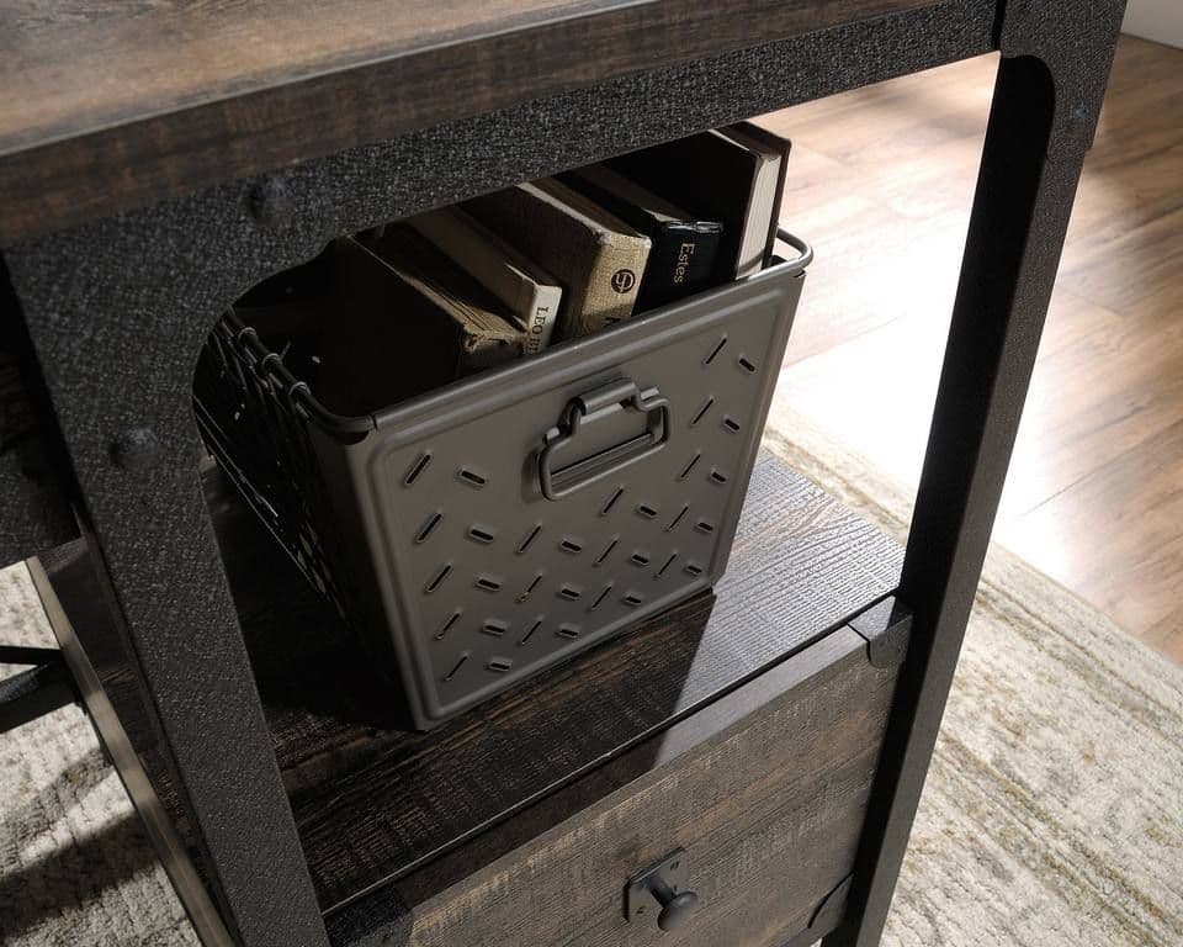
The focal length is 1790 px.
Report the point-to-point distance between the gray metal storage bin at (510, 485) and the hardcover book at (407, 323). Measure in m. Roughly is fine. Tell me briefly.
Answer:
Approximately 0.12 m.
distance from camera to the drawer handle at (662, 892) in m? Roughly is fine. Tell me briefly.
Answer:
1.23 m from the camera.
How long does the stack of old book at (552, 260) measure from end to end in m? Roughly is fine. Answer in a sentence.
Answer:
I'd put the stack of old book at (552, 260) at 0.30 m.
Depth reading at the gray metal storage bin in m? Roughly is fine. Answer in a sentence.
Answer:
It's 1.08 m away.
